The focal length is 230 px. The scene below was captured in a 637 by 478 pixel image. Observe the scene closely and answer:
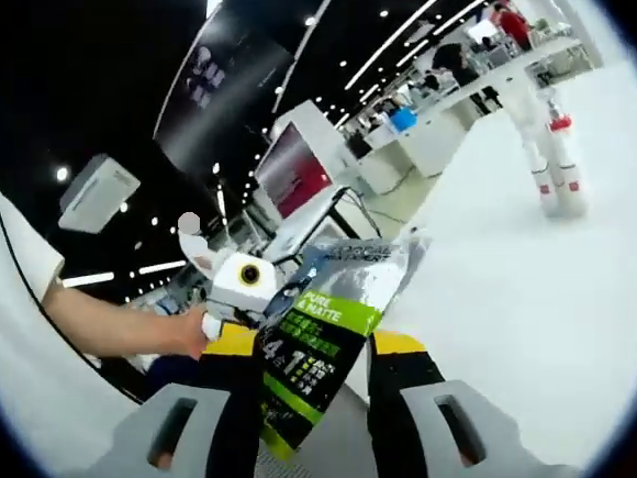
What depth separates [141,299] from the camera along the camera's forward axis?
13.246 feet

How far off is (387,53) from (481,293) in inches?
232.56

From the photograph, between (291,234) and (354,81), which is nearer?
(291,234)

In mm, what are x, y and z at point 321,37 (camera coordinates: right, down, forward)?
(63, -3170, 2648)

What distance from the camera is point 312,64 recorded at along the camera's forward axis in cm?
334.6

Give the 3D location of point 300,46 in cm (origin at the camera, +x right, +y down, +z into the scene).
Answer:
(-25.0, -280.6, 253.0)

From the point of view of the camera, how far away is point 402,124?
270.5 centimetres

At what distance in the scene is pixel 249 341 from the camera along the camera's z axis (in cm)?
9.1

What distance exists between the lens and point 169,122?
2.163 ft

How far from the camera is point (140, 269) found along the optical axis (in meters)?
4.021

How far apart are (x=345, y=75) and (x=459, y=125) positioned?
3.415 metres

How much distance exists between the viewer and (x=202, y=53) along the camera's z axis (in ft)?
1.564

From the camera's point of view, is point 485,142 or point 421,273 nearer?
point 421,273

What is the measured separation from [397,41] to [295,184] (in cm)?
561.5

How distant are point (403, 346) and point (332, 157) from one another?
467.7 cm

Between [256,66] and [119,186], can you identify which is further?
[119,186]

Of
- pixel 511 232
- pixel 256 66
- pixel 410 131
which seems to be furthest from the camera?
pixel 410 131

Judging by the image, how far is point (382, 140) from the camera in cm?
319.5

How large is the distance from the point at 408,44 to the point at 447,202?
18.522 feet

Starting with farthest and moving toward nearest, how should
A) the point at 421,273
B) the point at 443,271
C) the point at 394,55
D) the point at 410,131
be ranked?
the point at 394,55 > the point at 410,131 > the point at 421,273 > the point at 443,271

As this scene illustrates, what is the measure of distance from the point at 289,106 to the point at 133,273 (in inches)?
197.77

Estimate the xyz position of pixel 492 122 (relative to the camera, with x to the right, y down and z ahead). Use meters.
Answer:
(0.704, -0.460, 0.649)

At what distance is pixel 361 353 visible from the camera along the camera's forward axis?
0.335 meters
